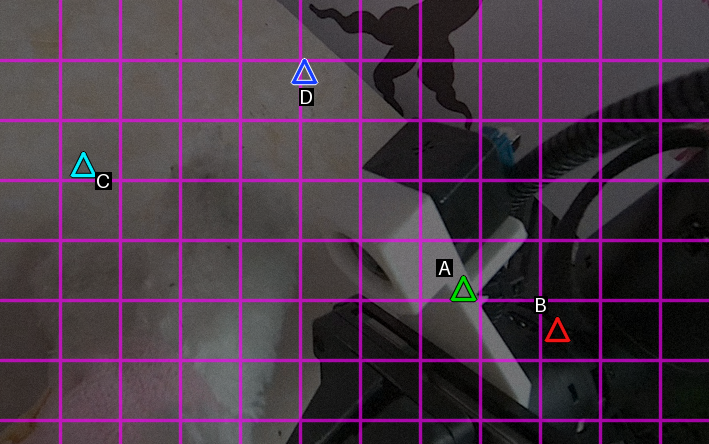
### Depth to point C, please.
Close to 13.3 inches.

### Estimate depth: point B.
That's 9.5 inches.

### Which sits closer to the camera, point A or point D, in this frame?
Point A is closest.

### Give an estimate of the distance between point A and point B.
roughly 3.6 inches

